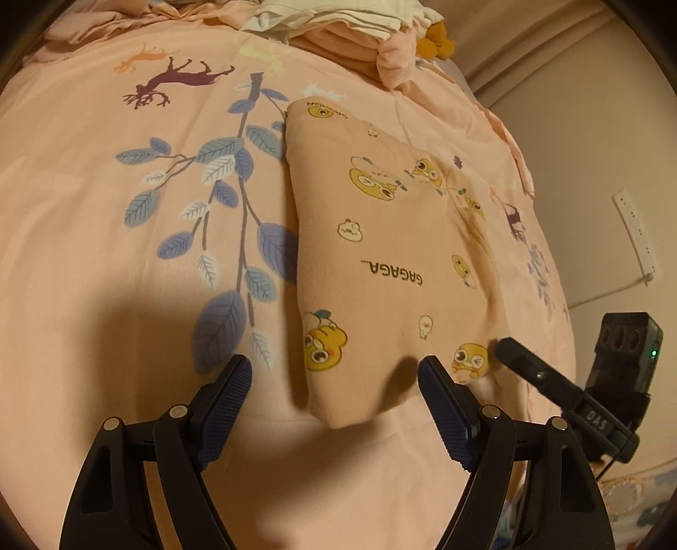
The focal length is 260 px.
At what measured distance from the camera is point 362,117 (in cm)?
26.5

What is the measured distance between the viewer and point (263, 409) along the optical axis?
0.11 m

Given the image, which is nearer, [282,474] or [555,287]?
[282,474]

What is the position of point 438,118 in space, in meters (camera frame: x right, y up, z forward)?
(0.210, 0.357, 0.428)

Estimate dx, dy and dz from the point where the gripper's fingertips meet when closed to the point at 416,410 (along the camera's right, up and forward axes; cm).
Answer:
(5.2, -4.3, 2.0)

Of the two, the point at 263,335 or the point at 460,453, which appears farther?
the point at 263,335

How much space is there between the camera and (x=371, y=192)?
0.491 ft

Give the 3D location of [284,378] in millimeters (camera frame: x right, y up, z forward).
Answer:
(-25, -42, 117)

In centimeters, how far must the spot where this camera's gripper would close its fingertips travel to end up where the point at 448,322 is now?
7.1

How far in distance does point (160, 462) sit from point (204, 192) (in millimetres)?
135

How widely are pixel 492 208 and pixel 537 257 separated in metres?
0.21

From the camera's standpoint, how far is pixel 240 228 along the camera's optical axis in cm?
13.4

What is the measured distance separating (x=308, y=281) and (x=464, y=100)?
64.6 centimetres

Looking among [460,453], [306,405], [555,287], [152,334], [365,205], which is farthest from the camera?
[555,287]

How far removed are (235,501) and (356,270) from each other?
12.2 cm

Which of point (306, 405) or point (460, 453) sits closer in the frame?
point (460, 453)

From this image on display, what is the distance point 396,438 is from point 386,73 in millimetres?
469

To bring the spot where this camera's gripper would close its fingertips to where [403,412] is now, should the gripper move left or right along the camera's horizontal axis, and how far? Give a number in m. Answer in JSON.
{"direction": "right", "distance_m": 0.041}

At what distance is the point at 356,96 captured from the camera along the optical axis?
0.924 feet

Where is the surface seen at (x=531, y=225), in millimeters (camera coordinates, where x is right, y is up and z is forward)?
(528, 175, 548)

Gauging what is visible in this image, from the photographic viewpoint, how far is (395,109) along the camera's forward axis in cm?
32.1

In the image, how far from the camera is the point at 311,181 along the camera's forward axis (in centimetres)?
13.6

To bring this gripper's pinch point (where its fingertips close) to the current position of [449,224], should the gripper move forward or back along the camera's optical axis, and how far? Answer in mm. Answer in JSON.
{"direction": "forward", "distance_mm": 54}

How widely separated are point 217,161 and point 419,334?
0.528ft

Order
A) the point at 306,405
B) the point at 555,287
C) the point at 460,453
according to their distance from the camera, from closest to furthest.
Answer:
the point at 460,453 → the point at 306,405 → the point at 555,287

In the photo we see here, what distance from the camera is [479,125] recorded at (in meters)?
0.47

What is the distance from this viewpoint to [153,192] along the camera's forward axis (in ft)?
0.37
